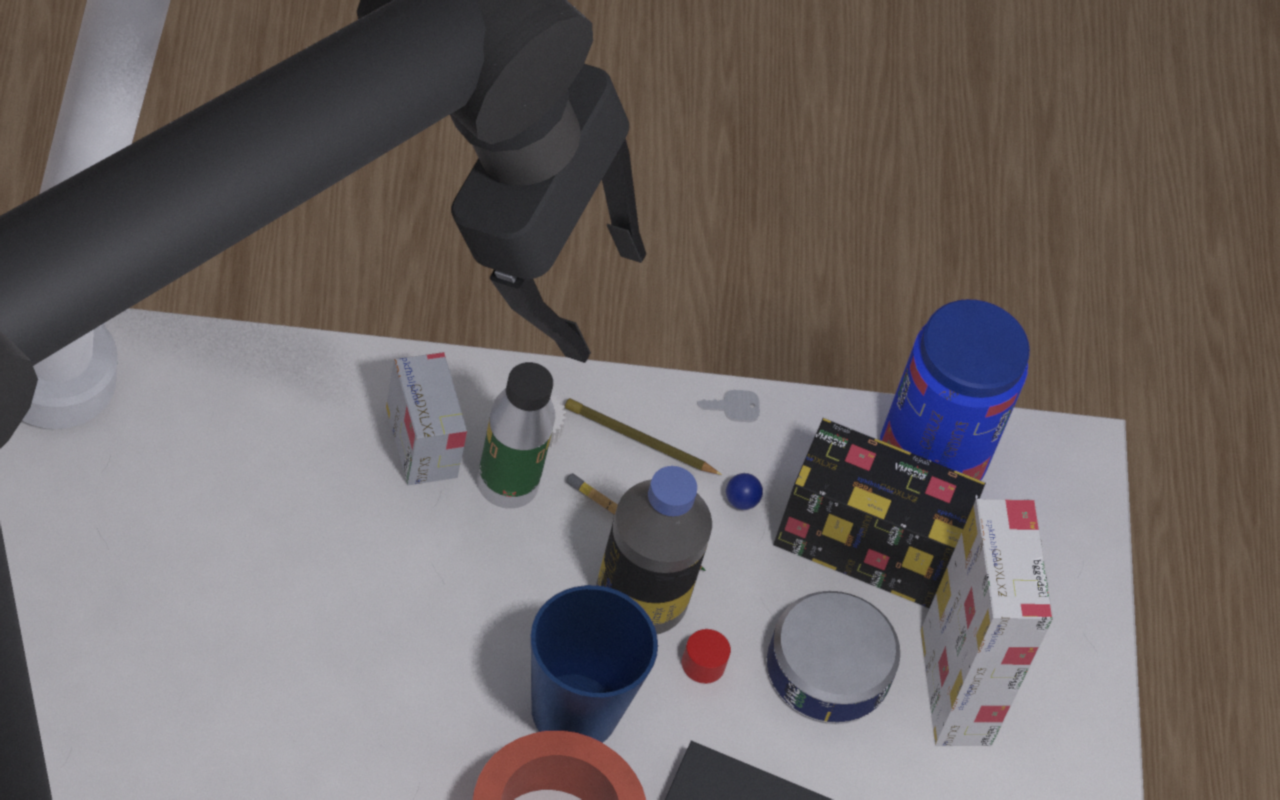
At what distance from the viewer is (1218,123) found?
12.139ft

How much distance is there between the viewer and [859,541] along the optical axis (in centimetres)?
246.7

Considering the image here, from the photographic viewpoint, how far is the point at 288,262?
343.8cm

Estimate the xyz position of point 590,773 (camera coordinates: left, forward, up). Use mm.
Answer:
(31, 2349, -237)

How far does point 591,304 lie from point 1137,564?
0.561 metres

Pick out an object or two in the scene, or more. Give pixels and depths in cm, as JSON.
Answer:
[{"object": "cylinder", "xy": [706, 656], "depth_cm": 242.7}, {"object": "box", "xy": [426, 418], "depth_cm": 245.1}]

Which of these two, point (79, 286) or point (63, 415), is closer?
point (79, 286)

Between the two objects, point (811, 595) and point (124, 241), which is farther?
point (811, 595)

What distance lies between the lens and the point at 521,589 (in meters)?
2.460

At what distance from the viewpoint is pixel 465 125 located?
6.307ft

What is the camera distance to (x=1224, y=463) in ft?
11.387

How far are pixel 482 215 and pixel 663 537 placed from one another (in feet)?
1.359

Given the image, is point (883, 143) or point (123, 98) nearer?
point (123, 98)

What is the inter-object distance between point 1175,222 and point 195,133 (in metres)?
2.034

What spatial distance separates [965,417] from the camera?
246.0cm

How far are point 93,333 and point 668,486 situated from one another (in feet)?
1.363

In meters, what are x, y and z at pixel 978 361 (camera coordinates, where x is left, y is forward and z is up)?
(-0.224, 2.446, 0.025)

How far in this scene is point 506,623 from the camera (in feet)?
8.018
